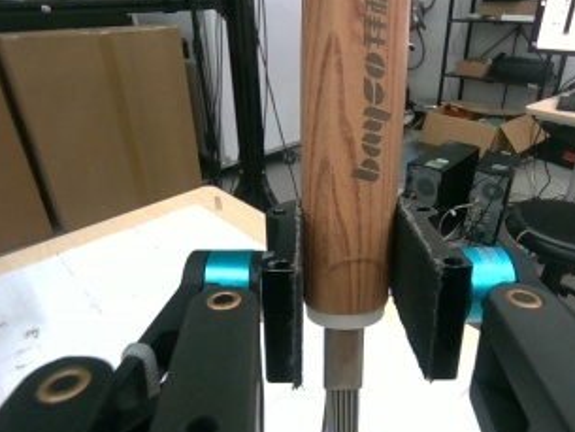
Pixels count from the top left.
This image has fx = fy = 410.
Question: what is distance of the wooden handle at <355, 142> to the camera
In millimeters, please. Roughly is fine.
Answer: 88 mm

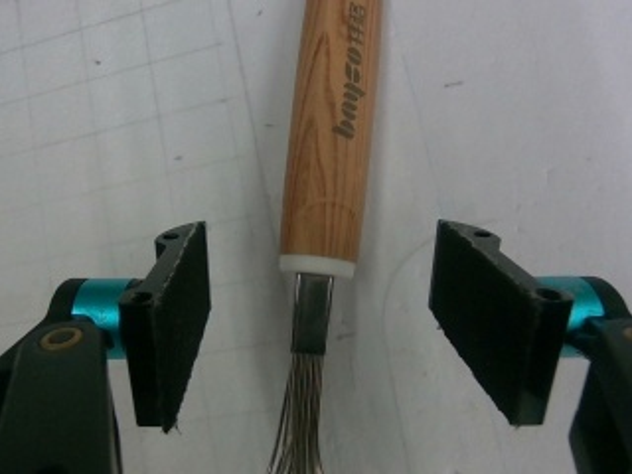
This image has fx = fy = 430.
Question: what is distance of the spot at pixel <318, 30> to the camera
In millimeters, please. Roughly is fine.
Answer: 114 mm

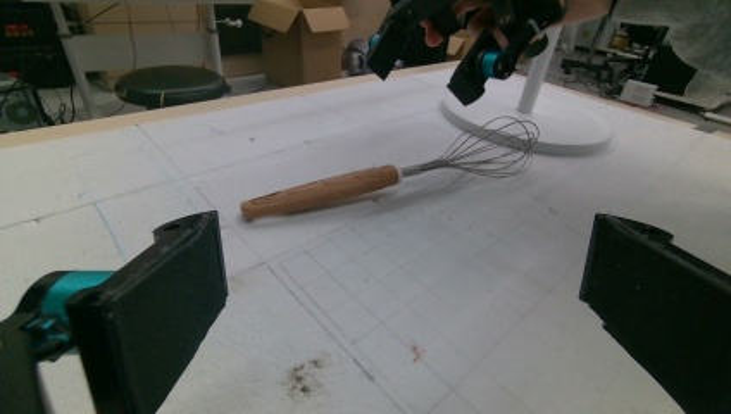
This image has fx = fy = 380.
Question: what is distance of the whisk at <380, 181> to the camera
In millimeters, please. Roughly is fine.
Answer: 288 mm

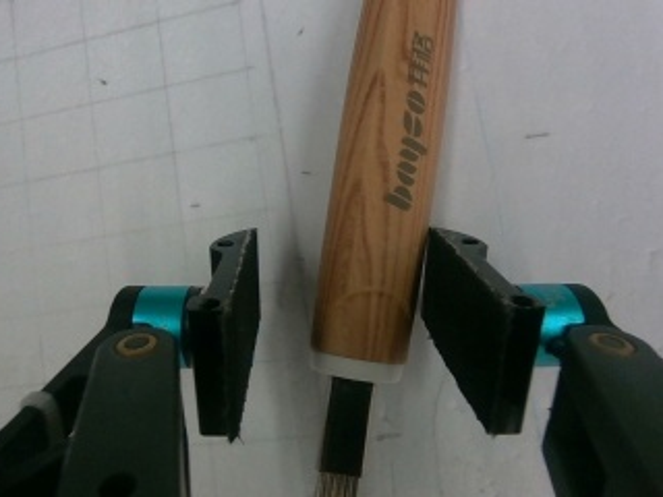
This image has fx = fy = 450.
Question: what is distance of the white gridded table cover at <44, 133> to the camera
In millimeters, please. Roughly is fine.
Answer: 125 mm

